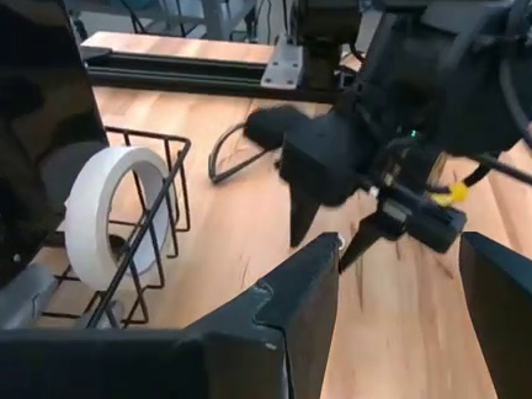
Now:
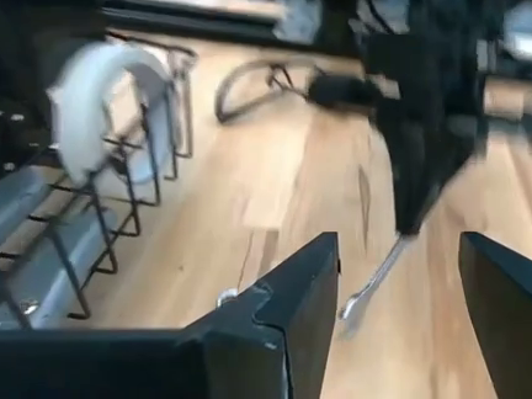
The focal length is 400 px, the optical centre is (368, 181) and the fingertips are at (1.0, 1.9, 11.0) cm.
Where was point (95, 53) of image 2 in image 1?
[98, 161]
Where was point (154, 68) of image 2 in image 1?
[154, 163]
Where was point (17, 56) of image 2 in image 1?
[32, 184]
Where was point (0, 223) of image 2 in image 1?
[18, 326]
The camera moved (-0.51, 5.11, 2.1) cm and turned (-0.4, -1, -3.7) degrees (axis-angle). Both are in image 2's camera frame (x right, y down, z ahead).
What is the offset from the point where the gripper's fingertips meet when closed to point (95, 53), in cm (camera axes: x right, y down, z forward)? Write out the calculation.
Match in image 1: (98, 161)
Lens distortion: small
Without the rotation = (98, 161) rotated by (0.4, 1, 3.7) degrees = (110, 141)
Disparity in y = 141 - 53 = 88 px
Pixels from centre = 141 - 181 = -40 px
Depth = (focal length * move down - pixels from centre * move ahead) / disparity = (400 * 5.11 - (-40) * 2.1) / 88 = (2044 - (-84)) / 88 = 2128 / 88 = 24.2 cm
Right of the camera: about -16.8 cm
Down from the camera: about -7.8 cm
From the fingertips = (right, down, depth) - fingertips = (-16.8, -7.8, 24.2) - (1.0, 1.9, 11.0) = (-17.8, -9.7, 13.2) cm
If I closed now, would that point be between the fingertips? no
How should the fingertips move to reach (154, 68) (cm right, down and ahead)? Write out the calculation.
Match in image 1: (154, 163)
Lens distortion: small
Without the rotation = (154, 163) rotated by (0.4, 1, 3.7) degrees = (164, 147)
Disparity in y = 147 - 68 = 79 px
Pixels from centre = 147 - 181 = -34 px
Depth = (focal length * move down - pixels from centre * move ahead) / disparity = (400 * 5.11 - (-34) * 2.1) / 79 = (2044 - (-71.4)) / 79 = 2115.4 / 79 = 26.8 cm
Right of the camera: about -14.6 cm
Down from the camera: about -7.6 cm
From the fingertips = (right, down, depth) - fingertips = (-14.6, -7.6, 26.8) - (1.0, 1.9, 11.0) = (-15.6, -9.5, 15.8) cm
If I closed now, would that point be between the fingertips? no
